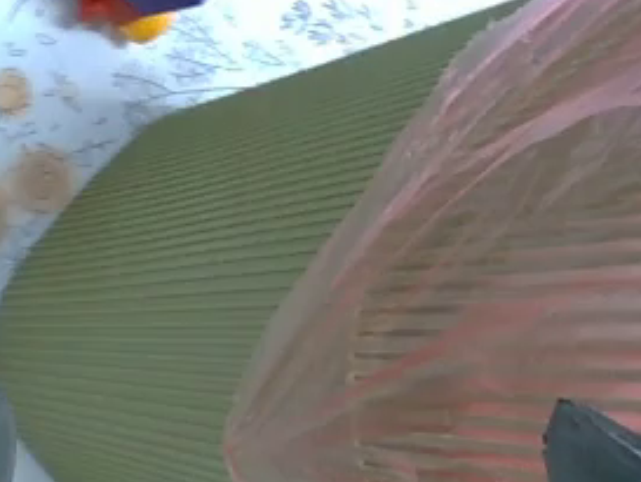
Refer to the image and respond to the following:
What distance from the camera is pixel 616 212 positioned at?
0.193 meters

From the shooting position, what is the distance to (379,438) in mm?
221

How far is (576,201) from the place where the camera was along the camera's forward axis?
0.199m

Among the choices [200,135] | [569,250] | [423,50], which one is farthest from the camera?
[200,135]

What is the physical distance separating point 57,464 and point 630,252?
26.3 cm

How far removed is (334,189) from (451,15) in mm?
435

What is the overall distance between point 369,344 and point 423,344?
15 millimetres

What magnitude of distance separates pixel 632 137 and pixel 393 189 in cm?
5.6

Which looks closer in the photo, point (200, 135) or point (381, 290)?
point (381, 290)

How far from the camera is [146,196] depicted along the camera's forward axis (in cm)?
34.3

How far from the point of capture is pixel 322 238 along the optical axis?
255 mm

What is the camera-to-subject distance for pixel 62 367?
1.106ft

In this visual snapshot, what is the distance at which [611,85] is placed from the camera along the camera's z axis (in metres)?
0.211

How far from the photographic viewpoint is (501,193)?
21.0 centimetres

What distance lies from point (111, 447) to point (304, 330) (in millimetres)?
128

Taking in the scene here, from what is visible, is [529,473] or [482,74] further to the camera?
[482,74]

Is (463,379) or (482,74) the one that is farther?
(482,74)

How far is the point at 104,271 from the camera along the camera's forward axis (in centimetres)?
33.3

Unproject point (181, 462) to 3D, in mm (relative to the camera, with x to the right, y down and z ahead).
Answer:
(-45, 72, 295)

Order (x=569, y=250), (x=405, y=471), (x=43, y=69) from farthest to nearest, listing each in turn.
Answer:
(x=43, y=69) > (x=405, y=471) > (x=569, y=250)

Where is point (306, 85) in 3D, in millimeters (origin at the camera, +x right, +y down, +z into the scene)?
(-5, -55, 334)

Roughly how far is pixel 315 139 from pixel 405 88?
32 mm

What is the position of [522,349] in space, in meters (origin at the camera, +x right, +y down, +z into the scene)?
(0.043, 0.023, 0.199)
